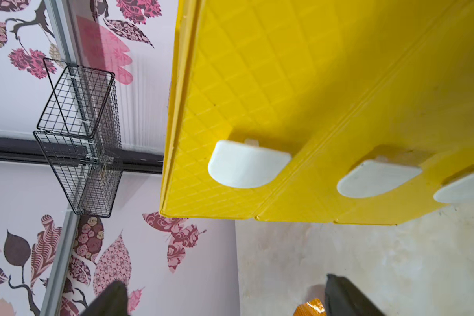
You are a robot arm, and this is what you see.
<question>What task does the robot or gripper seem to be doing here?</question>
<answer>Possibly opening a drawer</answer>
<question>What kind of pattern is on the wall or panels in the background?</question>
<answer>Birds, flowers and leaves</answer>
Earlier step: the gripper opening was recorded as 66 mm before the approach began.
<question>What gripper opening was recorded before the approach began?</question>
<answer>The recorded gripper opening was 66 mm.</answer>
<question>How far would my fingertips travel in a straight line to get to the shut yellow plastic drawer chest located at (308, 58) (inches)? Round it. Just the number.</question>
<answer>3</answer>
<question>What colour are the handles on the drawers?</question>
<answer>The handles are white.</answer>
